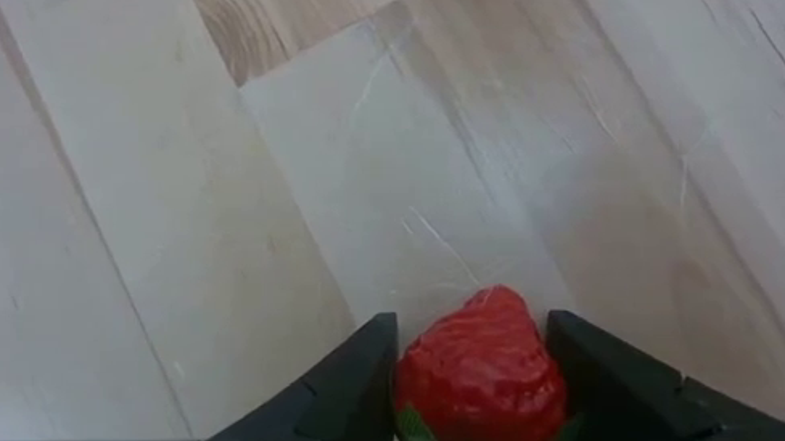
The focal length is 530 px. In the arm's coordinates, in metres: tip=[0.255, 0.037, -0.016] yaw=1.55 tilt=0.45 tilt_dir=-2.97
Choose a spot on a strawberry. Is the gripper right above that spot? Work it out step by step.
Strawberry: pixel (480, 382)
Spot straight below the gripper: (475, 330)
Error right in the image ≈ 0.001 m
Error up in the image ≈ -0.006 m
Image right, in the arm's axes = (cos(yaw), sin(yaw)) = (cos(1.55), sin(1.55)) = (0.021, 1.000)
Image up, in the arm's axes = (-sin(yaw), cos(yaw)) = (-1.000, 0.021)
Move = error right * image right + error up * image up = 0.001 * (0.021, 1.000) + (-0.006) * (-1.000, 0.021) = (0.006, 0.001) m
Goal = tip + move = (0.255, 0.037) + (0.006, 0.001) = (0.261, 0.038) m
Distance to move = sqrt(0.006^2 + 0.001^2) = 0.006 m
Lined up (within 0.02 m)? 0.006 < 0.02, so yes
